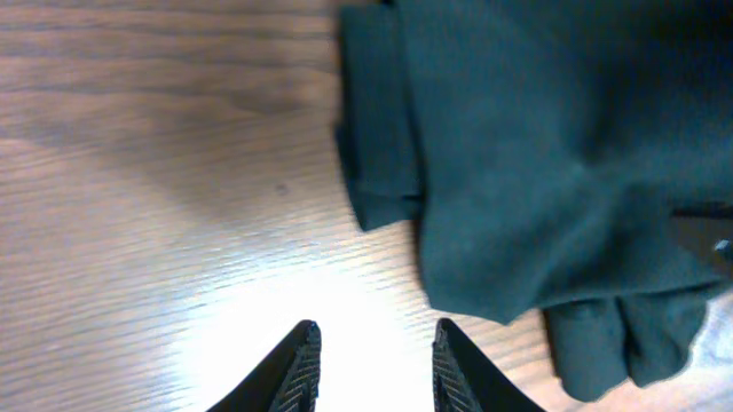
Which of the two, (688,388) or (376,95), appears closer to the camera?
(376,95)

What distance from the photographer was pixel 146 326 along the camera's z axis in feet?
0.54

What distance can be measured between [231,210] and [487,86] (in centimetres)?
14.4

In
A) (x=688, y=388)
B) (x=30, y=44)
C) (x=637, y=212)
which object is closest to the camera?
(x=30, y=44)

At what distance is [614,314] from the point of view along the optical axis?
20.7cm

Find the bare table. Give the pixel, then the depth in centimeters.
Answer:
(136, 172), 16.2 centimeters

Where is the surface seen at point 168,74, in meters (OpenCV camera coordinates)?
(-0.089, -0.059, 0.164)

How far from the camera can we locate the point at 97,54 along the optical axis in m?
0.16

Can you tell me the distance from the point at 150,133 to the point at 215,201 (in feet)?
0.13

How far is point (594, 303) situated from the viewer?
20.6 cm

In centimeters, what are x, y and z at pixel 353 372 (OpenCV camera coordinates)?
(-0.8, 8.6, 19.2)

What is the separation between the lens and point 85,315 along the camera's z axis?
0.521ft

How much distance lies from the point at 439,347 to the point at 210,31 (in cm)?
16.5

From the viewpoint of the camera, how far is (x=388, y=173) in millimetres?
185

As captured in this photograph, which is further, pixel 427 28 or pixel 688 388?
pixel 688 388

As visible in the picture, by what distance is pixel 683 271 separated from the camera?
193mm

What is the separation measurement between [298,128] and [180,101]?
0.175 feet

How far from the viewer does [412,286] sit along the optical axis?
0.656 feet
